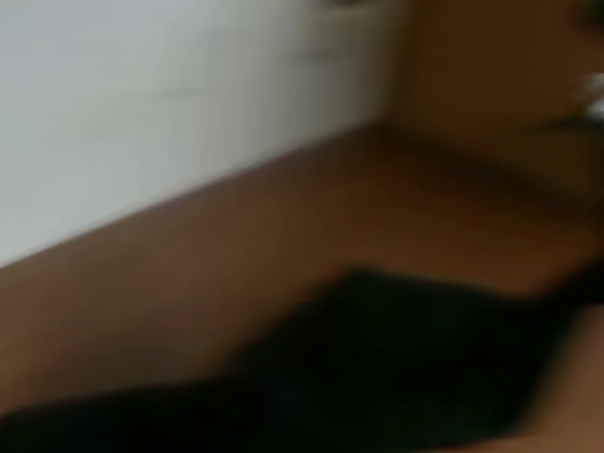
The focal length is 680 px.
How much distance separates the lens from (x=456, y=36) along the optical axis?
1018 mm

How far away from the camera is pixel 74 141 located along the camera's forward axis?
670 mm

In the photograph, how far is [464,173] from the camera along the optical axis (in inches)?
39.46

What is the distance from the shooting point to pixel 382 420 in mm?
556

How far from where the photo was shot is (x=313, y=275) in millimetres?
728

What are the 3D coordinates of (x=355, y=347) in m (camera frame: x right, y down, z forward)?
(0.045, 0.106, 0.612)

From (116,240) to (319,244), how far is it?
0.747 ft

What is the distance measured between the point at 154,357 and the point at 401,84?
668mm

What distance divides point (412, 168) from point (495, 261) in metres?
0.228

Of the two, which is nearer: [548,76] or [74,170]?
[74,170]

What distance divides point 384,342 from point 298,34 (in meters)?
0.459

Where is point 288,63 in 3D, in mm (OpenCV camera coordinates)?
(-22, -209, 913)

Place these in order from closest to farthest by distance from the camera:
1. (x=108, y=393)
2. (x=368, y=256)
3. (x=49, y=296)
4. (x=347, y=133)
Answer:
(x=108, y=393), (x=49, y=296), (x=368, y=256), (x=347, y=133)

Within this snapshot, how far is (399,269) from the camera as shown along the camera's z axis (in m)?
0.762

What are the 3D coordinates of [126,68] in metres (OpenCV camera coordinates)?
(-0.179, -0.162, 0.690)

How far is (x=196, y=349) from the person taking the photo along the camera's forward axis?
1.961 ft

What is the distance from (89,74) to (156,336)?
266 mm

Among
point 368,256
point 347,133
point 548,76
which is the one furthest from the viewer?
point 347,133

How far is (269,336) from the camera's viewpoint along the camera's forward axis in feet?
2.064

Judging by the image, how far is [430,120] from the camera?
1078 millimetres

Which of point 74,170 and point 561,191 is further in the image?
point 561,191

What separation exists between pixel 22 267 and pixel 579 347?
21.46 inches
